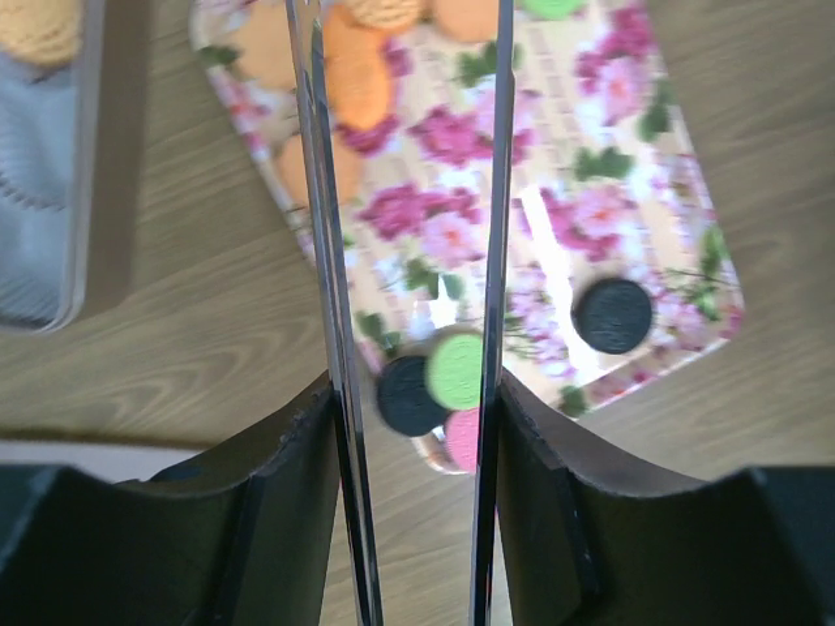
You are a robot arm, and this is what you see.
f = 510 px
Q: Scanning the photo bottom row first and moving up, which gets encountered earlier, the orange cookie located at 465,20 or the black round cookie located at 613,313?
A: the black round cookie
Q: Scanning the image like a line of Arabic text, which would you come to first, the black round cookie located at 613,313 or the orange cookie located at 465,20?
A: the black round cookie
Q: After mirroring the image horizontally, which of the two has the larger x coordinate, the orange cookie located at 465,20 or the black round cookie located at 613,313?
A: the orange cookie
